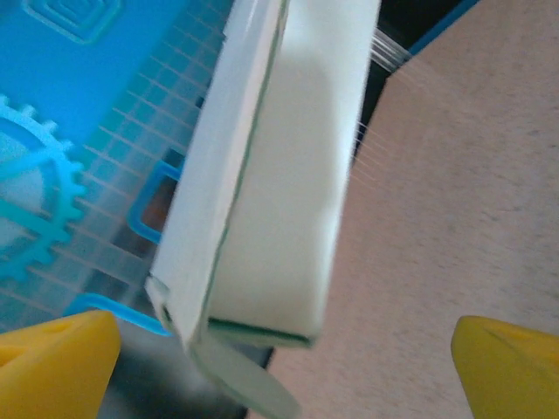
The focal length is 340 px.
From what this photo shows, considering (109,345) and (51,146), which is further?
(51,146)

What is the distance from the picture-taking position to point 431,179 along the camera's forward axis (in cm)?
37.9

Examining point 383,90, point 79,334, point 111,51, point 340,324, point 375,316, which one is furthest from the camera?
point 383,90

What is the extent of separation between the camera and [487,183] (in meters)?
0.298

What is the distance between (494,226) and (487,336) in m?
0.227

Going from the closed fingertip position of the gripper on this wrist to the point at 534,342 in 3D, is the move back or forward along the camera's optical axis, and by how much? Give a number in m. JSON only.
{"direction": "back", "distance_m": 0.020}

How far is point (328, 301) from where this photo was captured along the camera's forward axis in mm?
450

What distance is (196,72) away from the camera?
592 mm

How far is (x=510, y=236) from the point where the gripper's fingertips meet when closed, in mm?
232

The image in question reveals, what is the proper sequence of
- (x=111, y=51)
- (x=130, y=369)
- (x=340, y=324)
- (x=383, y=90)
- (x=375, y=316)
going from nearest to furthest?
(x=375, y=316) < (x=340, y=324) < (x=130, y=369) < (x=111, y=51) < (x=383, y=90)

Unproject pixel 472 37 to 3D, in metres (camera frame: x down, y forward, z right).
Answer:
(-0.233, 0.458, 0.264)

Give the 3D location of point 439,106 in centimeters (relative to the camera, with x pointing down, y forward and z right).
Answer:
(-13.6, 44.5, 21.1)

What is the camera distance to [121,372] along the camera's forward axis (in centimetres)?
47.7

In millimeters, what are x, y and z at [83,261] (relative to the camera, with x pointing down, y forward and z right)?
(76, 487, -283)

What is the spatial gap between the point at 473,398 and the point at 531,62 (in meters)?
0.367

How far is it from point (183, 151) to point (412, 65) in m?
0.434

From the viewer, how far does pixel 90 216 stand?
500 mm

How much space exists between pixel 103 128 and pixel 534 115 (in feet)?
1.803

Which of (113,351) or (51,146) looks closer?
(113,351)

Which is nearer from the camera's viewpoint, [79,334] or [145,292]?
[79,334]

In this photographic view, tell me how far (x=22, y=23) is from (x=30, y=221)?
11.92 inches

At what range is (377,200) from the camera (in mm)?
470

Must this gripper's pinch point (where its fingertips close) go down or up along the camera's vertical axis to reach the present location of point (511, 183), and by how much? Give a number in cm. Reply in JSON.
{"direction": "up", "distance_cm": 5.5}

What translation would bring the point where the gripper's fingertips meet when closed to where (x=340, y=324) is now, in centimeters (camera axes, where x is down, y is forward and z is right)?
(10.0, 30.3, 7.0)

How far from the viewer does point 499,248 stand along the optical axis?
0.834 feet

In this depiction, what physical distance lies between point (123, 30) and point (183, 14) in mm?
110

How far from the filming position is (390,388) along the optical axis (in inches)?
10.97
